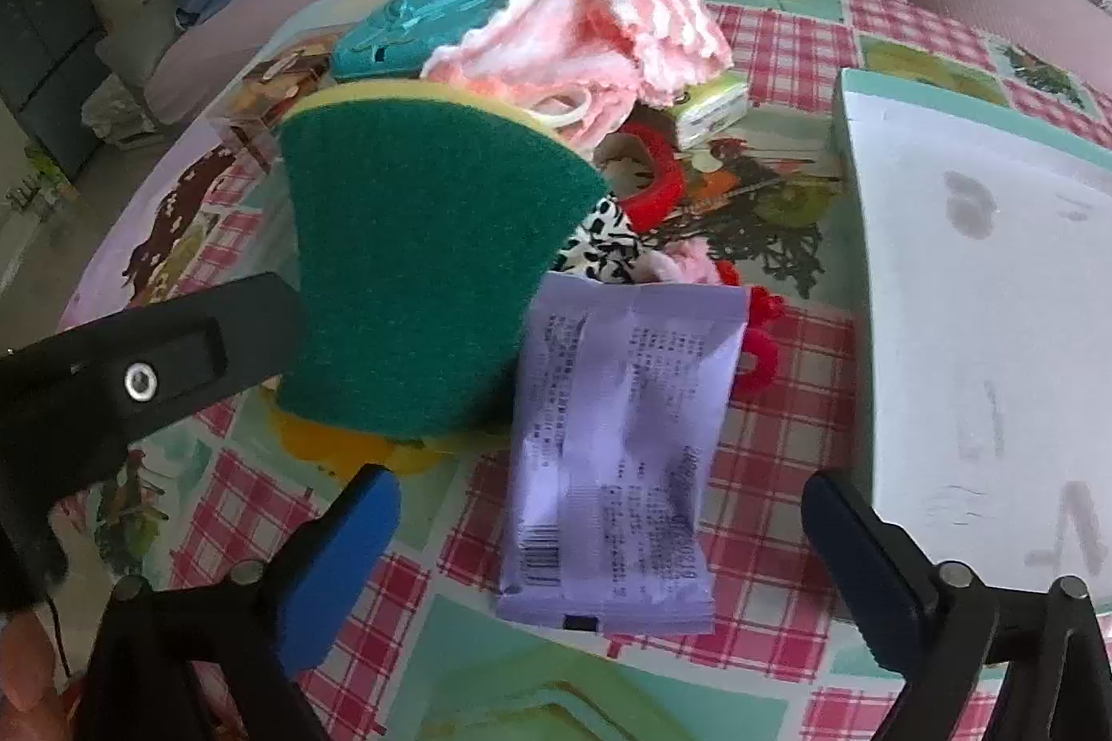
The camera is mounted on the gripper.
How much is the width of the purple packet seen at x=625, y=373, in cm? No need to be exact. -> 5 cm
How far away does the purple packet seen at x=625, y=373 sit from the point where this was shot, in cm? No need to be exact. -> 12 cm
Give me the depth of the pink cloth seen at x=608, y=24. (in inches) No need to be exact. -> 6 in
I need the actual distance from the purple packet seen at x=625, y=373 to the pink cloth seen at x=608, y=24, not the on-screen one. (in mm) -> 122 mm
